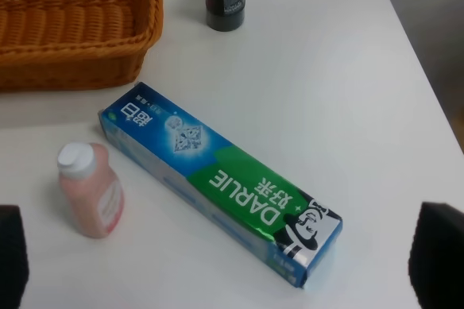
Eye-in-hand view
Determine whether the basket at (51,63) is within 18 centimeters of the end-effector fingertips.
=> No.
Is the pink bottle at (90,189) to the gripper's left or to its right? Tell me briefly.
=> Left!
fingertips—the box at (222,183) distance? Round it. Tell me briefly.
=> About 29 centimeters.
